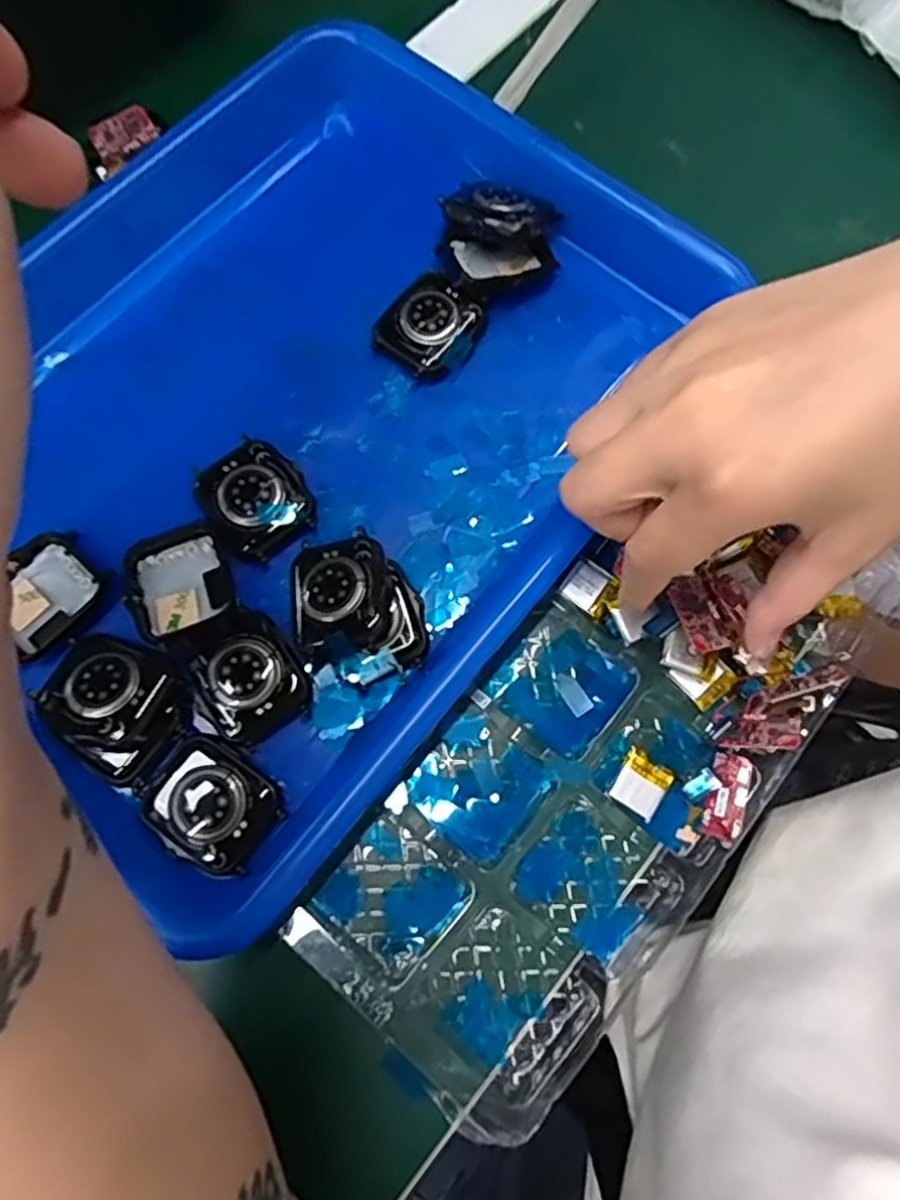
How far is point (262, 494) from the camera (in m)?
0.269
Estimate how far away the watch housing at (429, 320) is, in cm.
29.7
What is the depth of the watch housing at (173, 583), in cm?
26.3
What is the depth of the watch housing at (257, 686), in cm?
25.4
